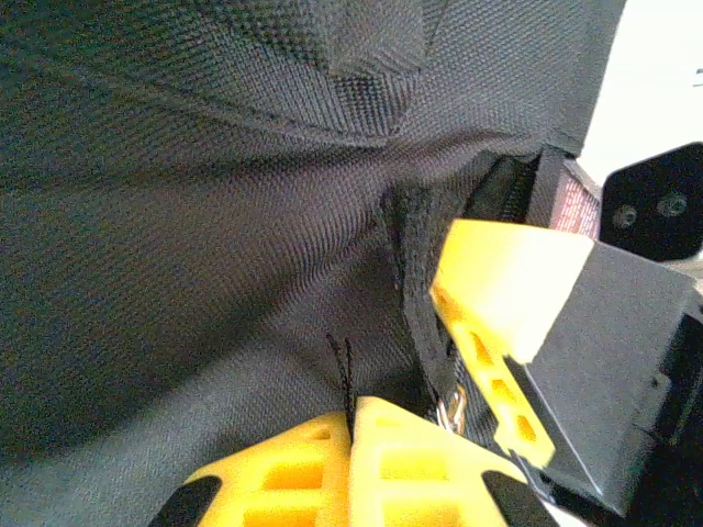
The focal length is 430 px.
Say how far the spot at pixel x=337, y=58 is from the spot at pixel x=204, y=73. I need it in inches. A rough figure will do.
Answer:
1 in
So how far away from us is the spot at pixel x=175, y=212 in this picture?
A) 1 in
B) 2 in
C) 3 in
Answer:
C
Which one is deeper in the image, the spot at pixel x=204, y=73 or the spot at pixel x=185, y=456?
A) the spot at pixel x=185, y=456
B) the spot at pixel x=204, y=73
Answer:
A
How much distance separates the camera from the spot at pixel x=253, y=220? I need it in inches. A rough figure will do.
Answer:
3 in
